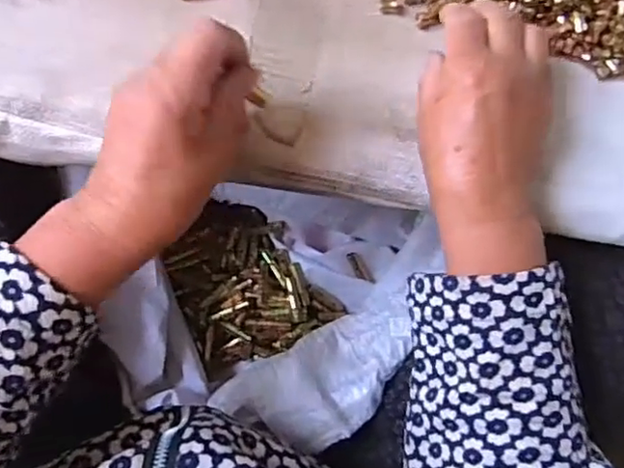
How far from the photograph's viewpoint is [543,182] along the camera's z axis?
36.3 cm

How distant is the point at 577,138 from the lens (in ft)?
1.260

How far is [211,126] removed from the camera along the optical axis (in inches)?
12.09

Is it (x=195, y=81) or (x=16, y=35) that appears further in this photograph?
(x=16, y=35)

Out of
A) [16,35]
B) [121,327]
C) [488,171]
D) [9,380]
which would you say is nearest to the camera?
[9,380]

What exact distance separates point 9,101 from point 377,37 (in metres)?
0.225

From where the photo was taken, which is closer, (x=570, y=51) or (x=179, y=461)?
(x=179, y=461)

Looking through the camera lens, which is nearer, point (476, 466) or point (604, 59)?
point (476, 466)

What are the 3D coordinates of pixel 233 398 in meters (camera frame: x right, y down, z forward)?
(-0.057, 0.120, 0.455)

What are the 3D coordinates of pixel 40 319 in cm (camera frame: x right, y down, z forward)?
(-12.8, 4.0, 29.2)

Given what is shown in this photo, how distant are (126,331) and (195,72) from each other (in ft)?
0.898

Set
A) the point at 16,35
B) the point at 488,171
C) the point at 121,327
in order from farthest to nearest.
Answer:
the point at 121,327, the point at 16,35, the point at 488,171

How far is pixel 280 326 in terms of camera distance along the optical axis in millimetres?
578

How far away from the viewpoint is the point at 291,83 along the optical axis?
378 mm

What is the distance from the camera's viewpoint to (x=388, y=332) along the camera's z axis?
473 millimetres

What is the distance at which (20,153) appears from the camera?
371 mm

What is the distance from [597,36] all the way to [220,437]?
332 millimetres

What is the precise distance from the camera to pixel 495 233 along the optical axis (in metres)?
0.327

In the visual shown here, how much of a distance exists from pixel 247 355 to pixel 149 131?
32.9 centimetres

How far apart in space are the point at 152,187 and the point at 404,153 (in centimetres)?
15.5

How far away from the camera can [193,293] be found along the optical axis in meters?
0.581

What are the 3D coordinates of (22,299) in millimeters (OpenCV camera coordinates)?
(-134, 30, 288)

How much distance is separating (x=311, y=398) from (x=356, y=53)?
0.236 m
